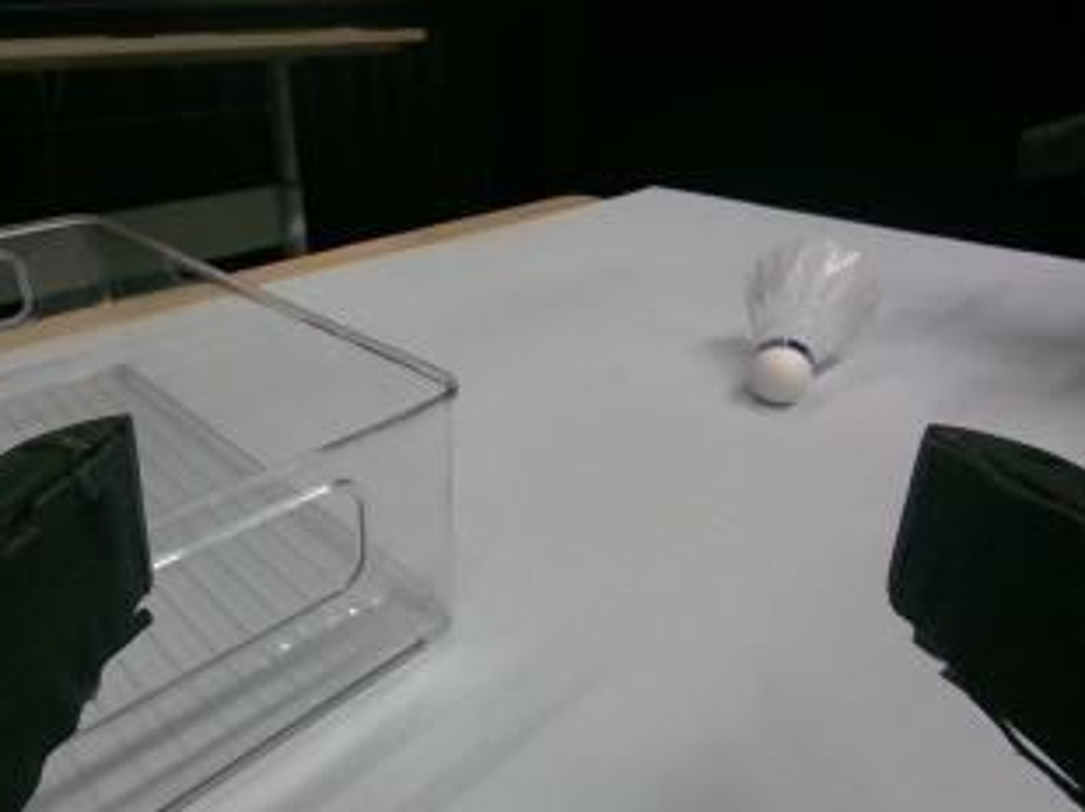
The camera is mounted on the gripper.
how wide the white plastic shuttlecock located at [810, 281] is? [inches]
2.8 in

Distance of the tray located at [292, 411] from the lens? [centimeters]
Its depth is about 25.7 cm.

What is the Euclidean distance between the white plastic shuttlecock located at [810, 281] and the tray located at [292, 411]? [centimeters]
Straight line: 24.8 cm.

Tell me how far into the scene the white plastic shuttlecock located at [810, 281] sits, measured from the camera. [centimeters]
Roughly 35.1 cm from the viewpoint.

